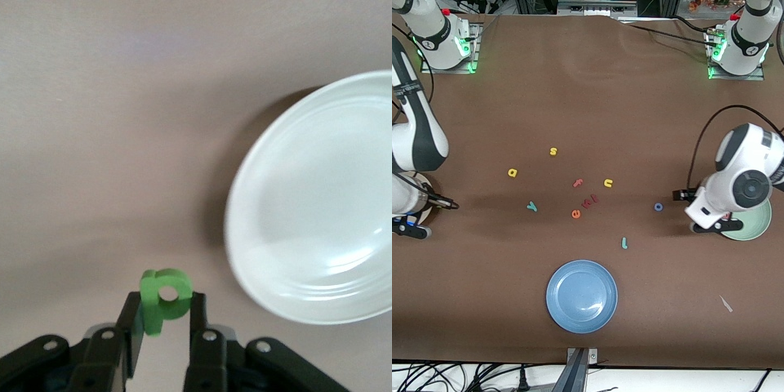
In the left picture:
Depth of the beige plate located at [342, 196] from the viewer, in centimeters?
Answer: around 24.7 cm
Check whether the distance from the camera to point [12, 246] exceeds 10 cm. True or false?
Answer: true
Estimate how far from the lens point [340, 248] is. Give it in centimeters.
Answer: around 26.4 cm
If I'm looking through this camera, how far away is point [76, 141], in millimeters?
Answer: around 213 mm
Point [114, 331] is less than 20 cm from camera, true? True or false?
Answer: true
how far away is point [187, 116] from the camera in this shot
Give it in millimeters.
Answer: around 216 mm
